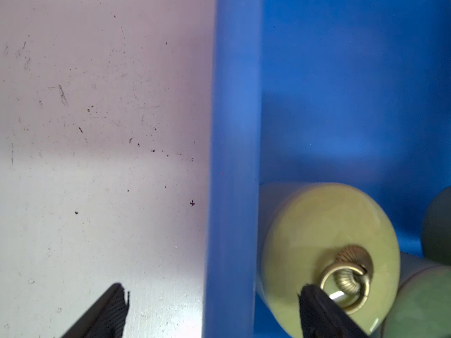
- State the lateral offset of the blue basket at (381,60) with respect to the gripper tips. Answer in centimetres.
= right by 16.7
- Please tell me the depth of the blue basket as seen from the camera. Answer in centimetres. Digits only.
= 23.4
